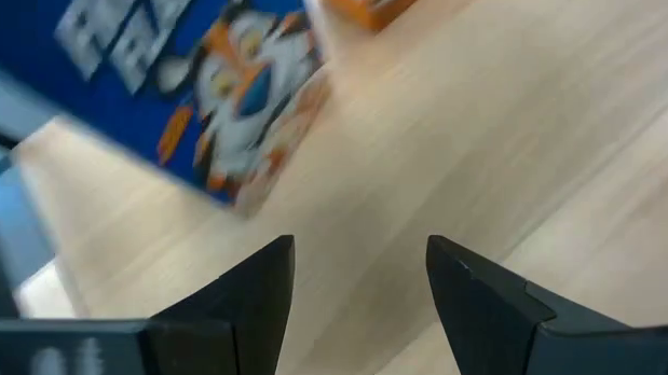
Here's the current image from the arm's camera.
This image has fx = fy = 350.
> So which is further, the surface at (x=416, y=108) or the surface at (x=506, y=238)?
surface at (x=416, y=108)
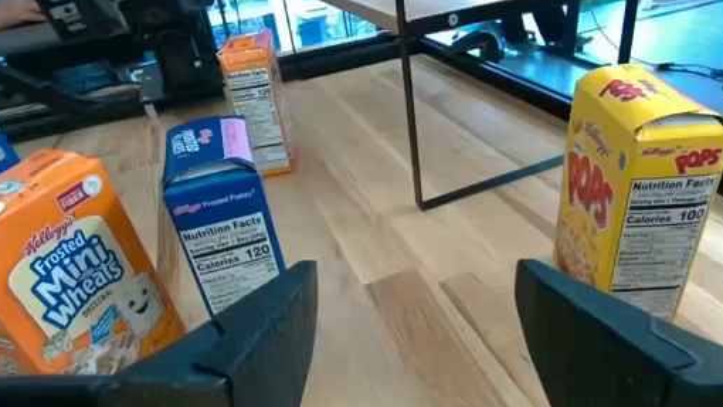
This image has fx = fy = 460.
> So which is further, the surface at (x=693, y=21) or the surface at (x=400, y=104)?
surface at (x=693, y=21)
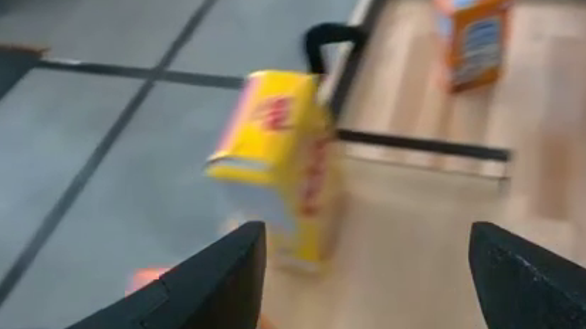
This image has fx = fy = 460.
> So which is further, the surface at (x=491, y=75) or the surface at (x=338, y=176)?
surface at (x=491, y=75)
